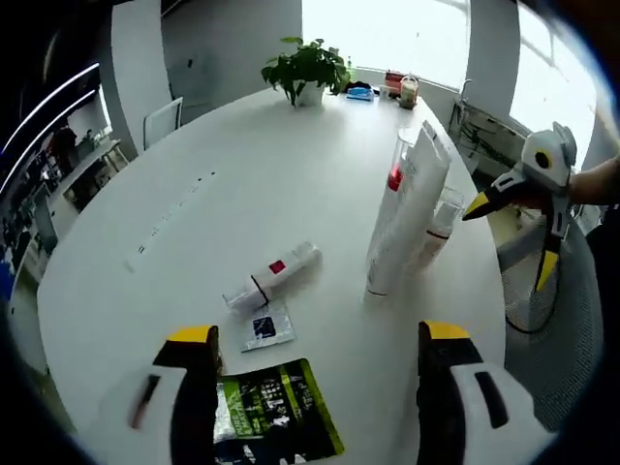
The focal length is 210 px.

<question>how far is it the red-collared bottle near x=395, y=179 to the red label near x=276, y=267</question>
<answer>roughly 149 mm</answer>
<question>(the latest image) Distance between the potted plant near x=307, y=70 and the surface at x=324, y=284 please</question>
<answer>roughly 768 mm</answer>
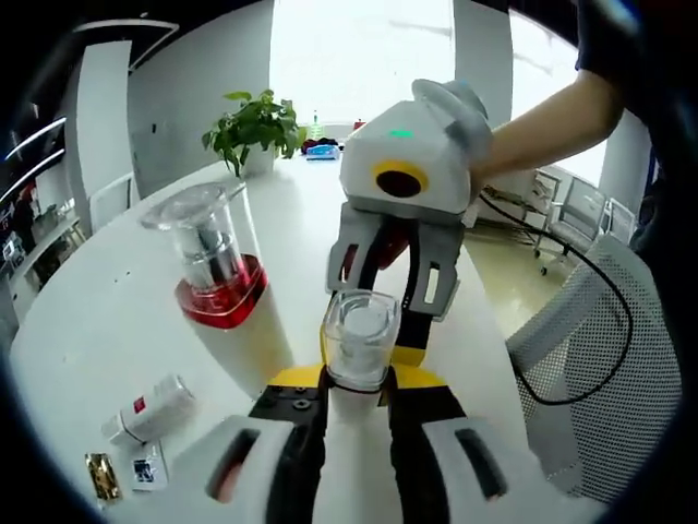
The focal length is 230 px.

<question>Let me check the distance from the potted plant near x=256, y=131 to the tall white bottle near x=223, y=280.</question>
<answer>roughly 722 mm</answer>
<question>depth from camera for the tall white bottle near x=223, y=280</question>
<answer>roughly 79 mm</answer>
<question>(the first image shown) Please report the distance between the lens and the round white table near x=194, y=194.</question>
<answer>roughly 364 mm</answer>
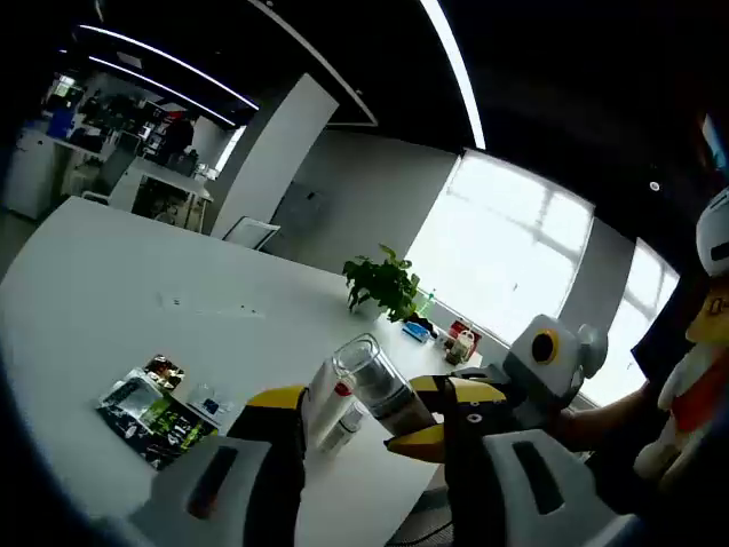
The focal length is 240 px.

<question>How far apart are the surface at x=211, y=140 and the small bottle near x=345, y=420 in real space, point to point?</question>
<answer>roughly 5847 mm</answer>
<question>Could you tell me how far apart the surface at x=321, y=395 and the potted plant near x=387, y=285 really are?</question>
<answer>roughly 793 mm</answer>
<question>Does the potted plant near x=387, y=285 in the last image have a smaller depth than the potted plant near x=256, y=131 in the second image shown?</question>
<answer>no</answer>
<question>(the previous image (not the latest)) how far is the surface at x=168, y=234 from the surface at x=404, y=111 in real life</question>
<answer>roughly 123 mm</answer>
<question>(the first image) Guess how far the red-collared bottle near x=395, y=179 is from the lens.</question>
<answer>roughly 158 mm</answer>
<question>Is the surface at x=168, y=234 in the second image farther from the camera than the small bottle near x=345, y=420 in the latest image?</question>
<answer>no</answer>
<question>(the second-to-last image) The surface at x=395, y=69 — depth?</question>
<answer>roughly 1560 mm</answer>
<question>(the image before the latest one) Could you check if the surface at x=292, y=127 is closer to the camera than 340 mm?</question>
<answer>no</answer>
